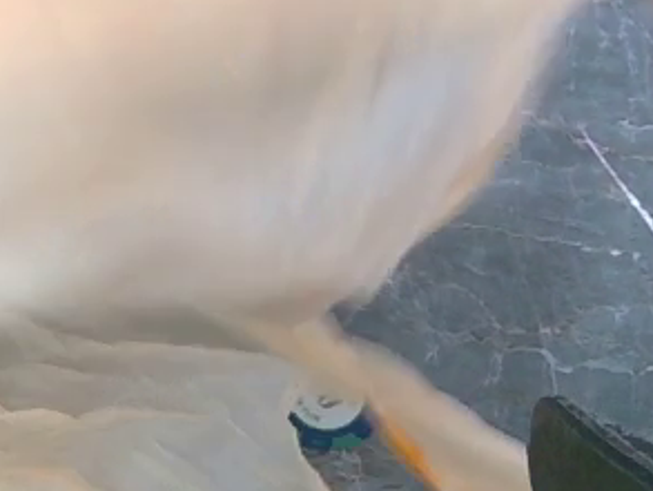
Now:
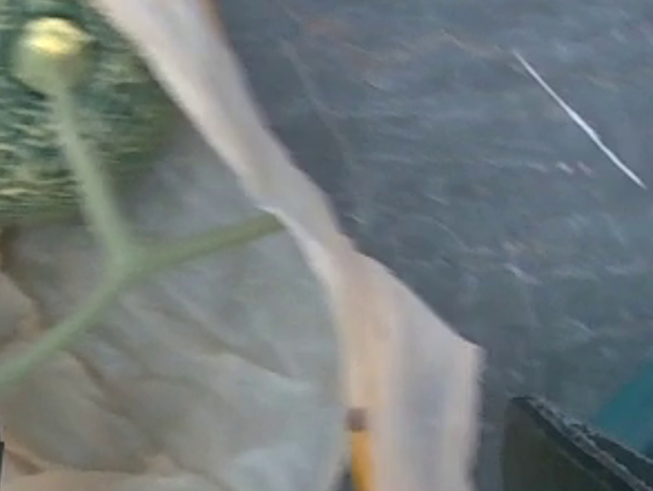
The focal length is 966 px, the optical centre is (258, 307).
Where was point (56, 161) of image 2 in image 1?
moved
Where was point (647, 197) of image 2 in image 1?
out of view
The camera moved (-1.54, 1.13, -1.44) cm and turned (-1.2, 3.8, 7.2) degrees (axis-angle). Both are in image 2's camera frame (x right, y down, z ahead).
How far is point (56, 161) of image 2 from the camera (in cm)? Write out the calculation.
Same point in image 1: it moved, so can't triangulate
Depth by eye ≈ 27.6 cm
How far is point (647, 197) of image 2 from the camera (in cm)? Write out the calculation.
Same point in image 1: out of view, so can't triangulate
Depth by eye ≈ 34.8 cm
